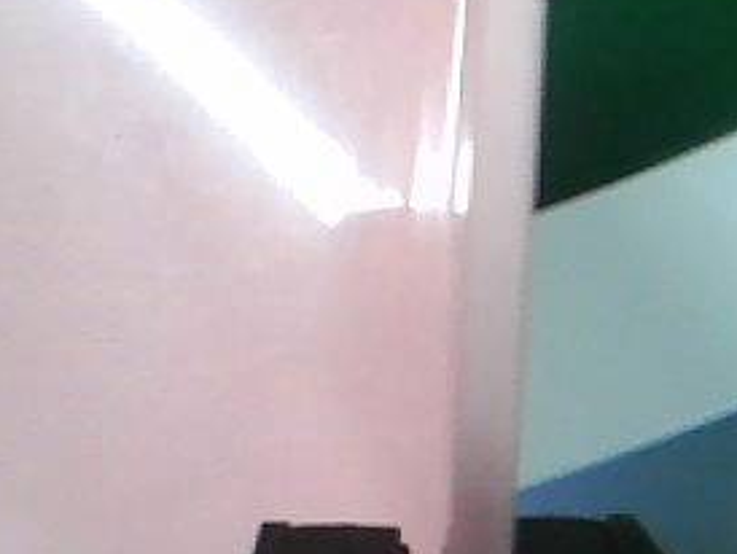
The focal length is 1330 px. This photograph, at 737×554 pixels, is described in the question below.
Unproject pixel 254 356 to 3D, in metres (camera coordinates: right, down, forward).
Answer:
(-0.016, 0.011, 0.191)

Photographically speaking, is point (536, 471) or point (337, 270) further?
point (536, 471)

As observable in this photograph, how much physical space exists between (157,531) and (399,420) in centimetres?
3.9

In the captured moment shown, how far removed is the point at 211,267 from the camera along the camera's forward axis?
0.191 meters

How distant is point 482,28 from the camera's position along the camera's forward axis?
0.114 meters

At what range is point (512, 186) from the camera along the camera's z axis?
4.51 inches

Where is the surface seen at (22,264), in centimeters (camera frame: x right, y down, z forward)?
(-4.9, -0.2, 19.3)

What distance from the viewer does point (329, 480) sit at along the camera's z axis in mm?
191

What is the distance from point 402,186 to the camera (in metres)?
0.188

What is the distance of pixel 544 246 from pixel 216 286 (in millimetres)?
114

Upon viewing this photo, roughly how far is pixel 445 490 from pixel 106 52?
0.079 metres

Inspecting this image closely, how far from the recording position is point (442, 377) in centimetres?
18.9

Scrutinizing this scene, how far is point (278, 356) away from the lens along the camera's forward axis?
0.626 feet

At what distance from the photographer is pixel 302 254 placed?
189mm

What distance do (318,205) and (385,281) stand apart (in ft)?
0.047

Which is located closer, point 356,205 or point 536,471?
point 356,205

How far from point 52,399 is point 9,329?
12mm

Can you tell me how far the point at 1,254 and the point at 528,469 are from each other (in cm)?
13.0

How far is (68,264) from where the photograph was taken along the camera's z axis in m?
0.193

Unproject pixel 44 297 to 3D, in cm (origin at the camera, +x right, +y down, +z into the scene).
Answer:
(-4.6, 0.3, 19.3)
